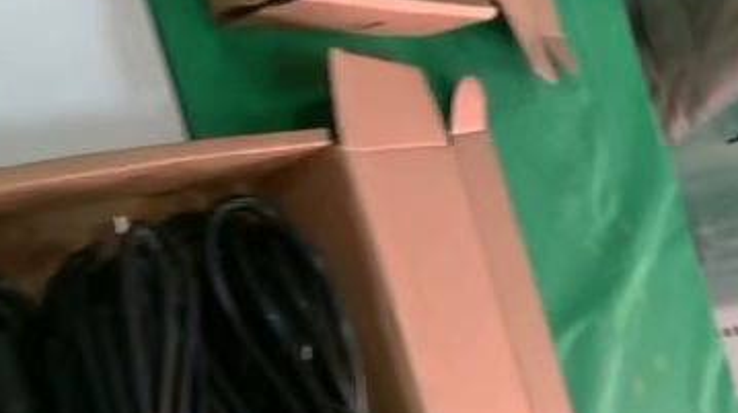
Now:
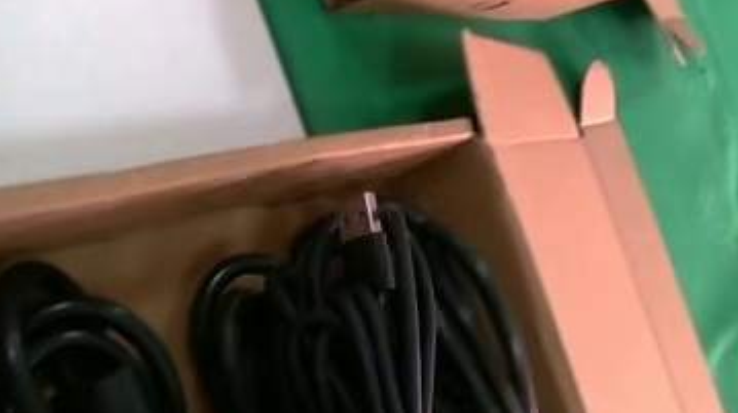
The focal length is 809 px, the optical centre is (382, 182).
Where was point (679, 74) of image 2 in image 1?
[552, 90]
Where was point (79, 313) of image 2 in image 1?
out of view
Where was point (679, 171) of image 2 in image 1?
[544, 177]
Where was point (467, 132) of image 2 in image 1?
[325, 141]
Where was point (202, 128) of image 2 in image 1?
[90, 126]
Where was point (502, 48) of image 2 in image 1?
[373, 64]
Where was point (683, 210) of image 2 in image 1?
[545, 212]
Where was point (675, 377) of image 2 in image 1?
[522, 360]
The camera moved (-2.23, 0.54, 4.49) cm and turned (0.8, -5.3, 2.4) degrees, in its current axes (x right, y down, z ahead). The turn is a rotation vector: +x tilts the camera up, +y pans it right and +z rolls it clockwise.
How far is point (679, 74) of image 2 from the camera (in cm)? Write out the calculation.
Same point in image 1: (552, 90)
Lens distortion: small
With the camera's turn undone = (552, 90) rotated by (-0.8, 5.3, -2.4) degrees = (628, 91)
Disparity in x = 628 - 679 = -51 px
Pixels from centre = 628 - 382 = 246 px
Depth = (focal length * move right - pixels from centre * move ahead) / disparity = (809 * (-2.23) - 246 * 4.49) / (-51) = (-1804.07 - 1104.54) / (-51) = -2908.61 / (-51) = 57.0 cm
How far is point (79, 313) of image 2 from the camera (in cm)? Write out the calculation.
Same point in image 1: out of view, so can't triangulate
Estimated depth ≈ 19.3 cm
